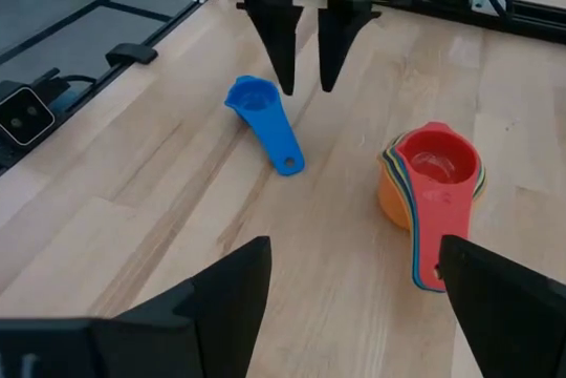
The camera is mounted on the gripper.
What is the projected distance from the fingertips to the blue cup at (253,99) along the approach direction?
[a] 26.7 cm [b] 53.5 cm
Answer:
a
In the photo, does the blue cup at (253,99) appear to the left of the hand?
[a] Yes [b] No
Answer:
a
